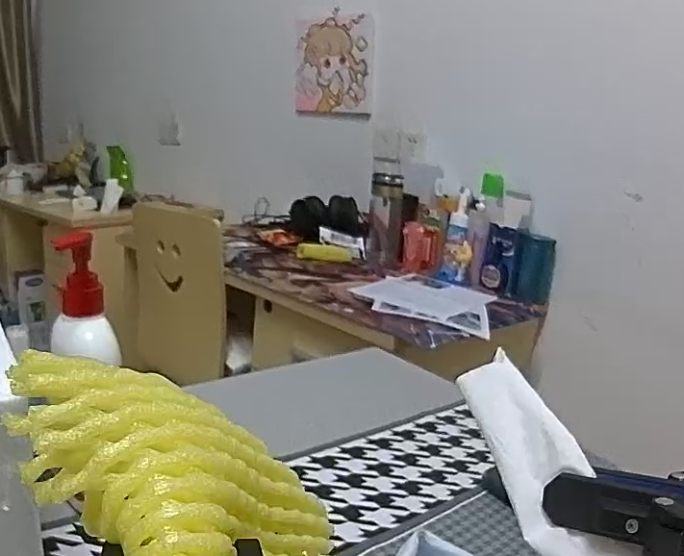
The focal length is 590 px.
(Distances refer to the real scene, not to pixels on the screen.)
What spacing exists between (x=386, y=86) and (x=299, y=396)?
3.838 feet

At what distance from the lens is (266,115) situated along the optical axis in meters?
1.923

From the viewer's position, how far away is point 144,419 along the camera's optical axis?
11.0cm

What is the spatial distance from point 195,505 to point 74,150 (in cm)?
302.2

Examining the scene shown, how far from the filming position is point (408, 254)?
136.4cm

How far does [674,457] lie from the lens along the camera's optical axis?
109.4 centimetres

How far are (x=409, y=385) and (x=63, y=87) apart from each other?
314.6cm

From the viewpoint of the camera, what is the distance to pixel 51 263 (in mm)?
1969

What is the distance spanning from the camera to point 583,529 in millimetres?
185

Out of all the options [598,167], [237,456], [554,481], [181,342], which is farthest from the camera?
[181,342]

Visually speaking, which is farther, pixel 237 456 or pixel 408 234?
pixel 408 234

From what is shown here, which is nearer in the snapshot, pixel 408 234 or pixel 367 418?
pixel 367 418

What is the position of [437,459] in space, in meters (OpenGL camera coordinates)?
(0.093, -0.163, -0.532)

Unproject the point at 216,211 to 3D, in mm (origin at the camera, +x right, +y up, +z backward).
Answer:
(-445, 249, -2132)

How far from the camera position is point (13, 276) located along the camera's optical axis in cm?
237.5

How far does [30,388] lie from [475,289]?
1226mm

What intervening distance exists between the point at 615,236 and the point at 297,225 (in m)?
0.782

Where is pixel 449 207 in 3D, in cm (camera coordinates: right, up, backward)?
(26.0, 17.2, -139.8)

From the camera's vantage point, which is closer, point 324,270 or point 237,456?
point 237,456

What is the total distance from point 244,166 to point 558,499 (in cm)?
193.2

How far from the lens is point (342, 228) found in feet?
4.972

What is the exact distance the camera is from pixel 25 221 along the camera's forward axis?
2.364 metres

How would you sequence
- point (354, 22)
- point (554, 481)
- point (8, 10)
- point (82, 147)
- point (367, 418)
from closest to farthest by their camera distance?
point (554, 481) < point (367, 418) < point (354, 22) < point (82, 147) < point (8, 10)
